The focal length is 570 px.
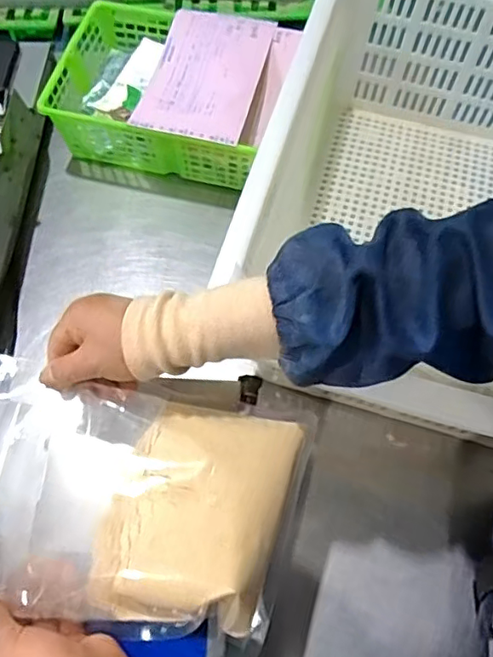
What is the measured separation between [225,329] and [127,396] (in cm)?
9.9

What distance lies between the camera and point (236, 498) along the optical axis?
397mm

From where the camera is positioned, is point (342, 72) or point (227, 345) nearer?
point (227, 345)

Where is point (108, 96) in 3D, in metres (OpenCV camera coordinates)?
(-0.187, -0.315, 0.753)

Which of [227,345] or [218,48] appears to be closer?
[227,345]

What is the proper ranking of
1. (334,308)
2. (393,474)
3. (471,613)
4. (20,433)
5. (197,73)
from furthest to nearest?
(197,73)
(393,474)
(471,613)
(20,433)
(334,308)

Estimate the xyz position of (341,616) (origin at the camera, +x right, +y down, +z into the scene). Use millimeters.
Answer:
(87, 268, 546)

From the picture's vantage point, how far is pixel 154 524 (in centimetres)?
38.2

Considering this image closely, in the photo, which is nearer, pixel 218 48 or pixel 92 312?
pixel 92 312

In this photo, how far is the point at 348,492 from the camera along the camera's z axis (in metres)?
0.600

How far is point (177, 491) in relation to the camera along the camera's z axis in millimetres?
390

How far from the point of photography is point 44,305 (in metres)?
0.673

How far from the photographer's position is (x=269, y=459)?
416 mm

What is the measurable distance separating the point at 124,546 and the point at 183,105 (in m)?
0.513

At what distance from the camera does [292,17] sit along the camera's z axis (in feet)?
6.045

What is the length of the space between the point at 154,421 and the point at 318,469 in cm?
25.3

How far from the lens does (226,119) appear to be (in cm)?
66.3

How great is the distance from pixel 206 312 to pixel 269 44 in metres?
0.505

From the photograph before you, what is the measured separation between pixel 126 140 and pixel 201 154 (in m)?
0.100

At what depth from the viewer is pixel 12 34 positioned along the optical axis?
173.0cm

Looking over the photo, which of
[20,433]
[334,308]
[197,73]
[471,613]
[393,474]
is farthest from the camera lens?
[197,73]

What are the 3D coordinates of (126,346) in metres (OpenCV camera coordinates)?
(-0.078, 0.012, 0.368)

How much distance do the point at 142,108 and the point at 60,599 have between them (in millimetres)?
532
